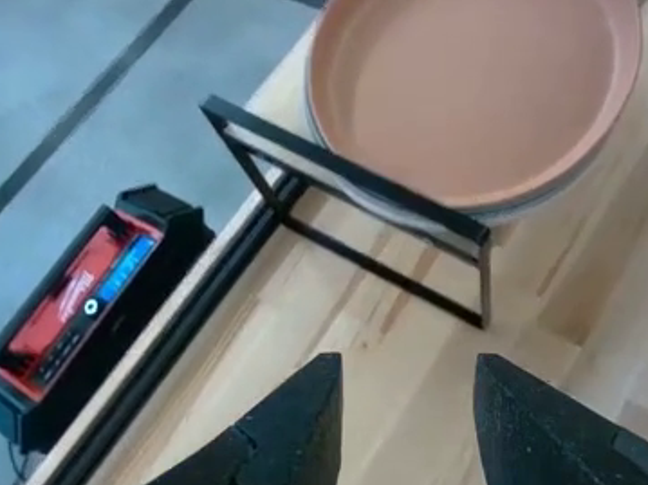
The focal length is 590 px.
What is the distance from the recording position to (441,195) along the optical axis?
1.078 ft

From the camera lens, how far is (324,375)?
0.09 metres

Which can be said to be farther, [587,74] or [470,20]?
[470,20]

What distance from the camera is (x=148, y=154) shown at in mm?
1754

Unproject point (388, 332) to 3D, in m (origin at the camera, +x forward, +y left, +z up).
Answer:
(0.469, -0.053, -0.073)

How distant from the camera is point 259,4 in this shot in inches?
76.59

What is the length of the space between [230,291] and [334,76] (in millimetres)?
226

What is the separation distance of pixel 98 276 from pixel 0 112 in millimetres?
1167

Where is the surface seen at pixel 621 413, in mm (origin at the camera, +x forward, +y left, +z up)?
(401, -216, -124)

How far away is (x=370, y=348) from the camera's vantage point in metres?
0.47

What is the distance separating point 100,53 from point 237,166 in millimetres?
732

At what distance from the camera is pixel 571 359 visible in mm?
427

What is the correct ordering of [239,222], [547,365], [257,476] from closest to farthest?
[257,476], [547,365], [239,222]

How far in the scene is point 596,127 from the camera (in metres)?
0.31

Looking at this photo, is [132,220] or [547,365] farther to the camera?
[132,220]

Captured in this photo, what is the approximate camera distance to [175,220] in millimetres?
1143

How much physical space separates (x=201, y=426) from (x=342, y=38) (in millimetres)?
311
